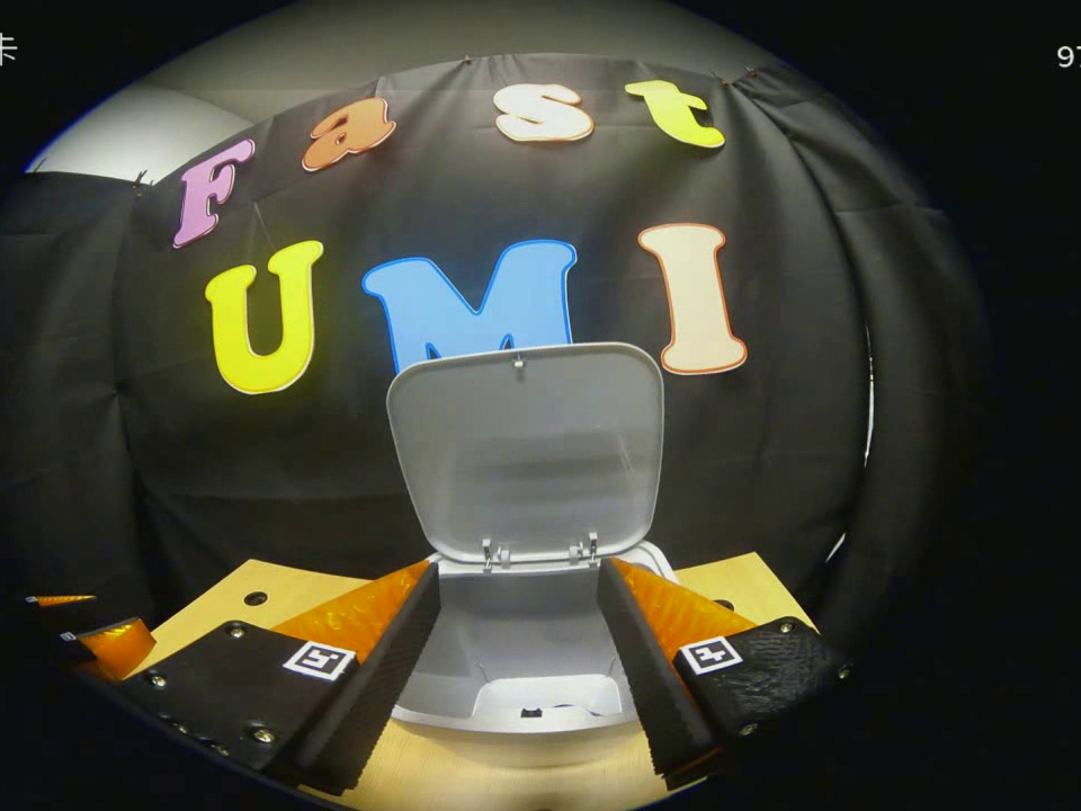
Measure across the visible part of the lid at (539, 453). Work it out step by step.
Real size ≈ 19.4 cm
Edge pixels: (401, 465), (661, 444)
Apparent size = sqrt((661 - 401)^2 + (465 - 444)^2) = 261 px
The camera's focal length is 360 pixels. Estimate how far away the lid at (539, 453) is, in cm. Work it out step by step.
Depth = focal length * real size / apparent size = 360 * 19.4 / 261 = 26.8 cm
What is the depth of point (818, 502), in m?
0.539
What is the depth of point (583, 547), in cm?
27.3
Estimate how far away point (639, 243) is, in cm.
48.5
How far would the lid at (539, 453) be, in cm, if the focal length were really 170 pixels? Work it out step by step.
Depth = focal length * real size / apparent size = 170 * 19.4 / 261 = 12.6 cm
